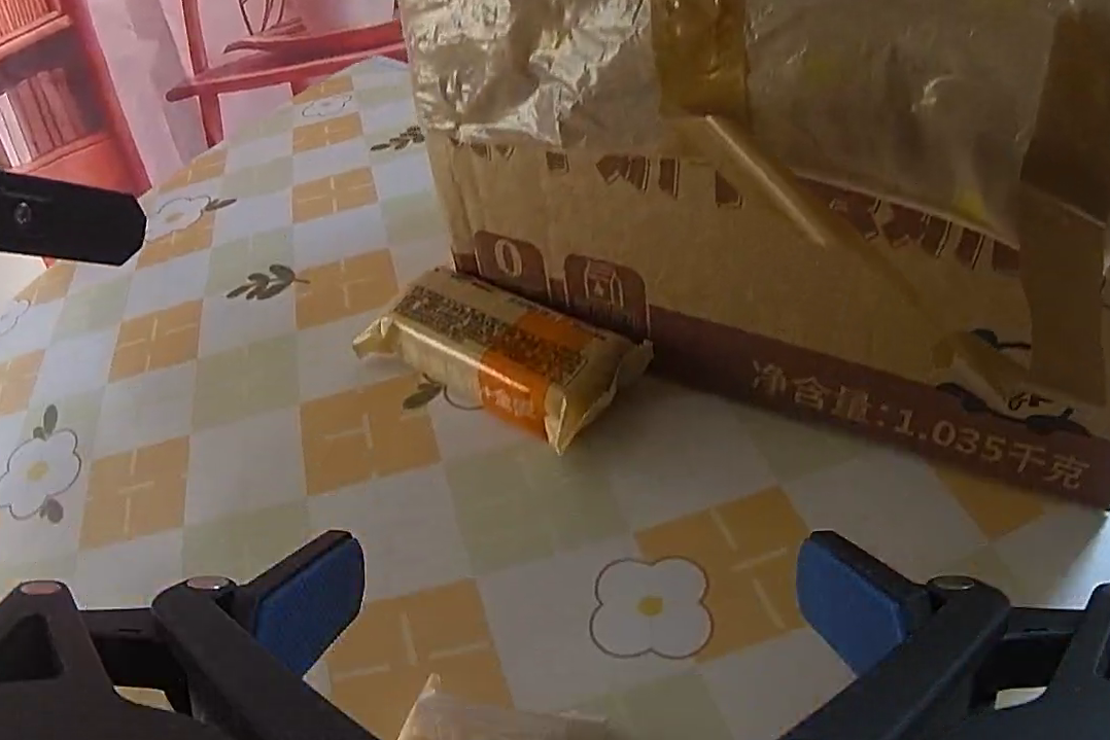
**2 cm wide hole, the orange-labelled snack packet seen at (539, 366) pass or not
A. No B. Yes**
A

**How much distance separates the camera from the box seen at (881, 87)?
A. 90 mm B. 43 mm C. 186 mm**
C

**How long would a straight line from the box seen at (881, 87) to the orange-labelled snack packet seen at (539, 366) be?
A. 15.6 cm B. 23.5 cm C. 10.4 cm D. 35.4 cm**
A

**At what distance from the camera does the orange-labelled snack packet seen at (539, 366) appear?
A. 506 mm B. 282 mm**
B

